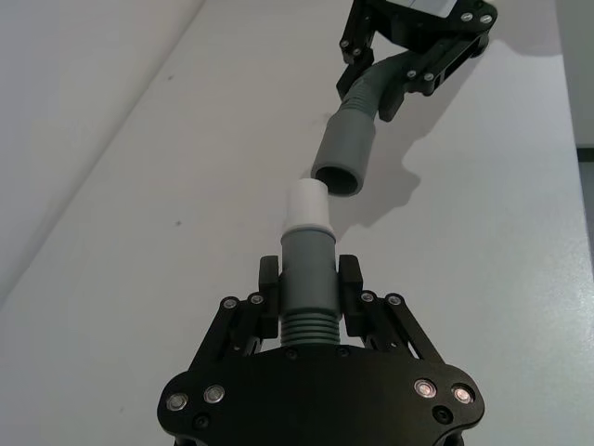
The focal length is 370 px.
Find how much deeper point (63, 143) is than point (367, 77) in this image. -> 8.1 inches.
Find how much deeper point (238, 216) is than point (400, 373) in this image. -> 8.4 inches.
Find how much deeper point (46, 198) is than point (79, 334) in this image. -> 4.6 inches.
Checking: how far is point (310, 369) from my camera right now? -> 3.9 inches.
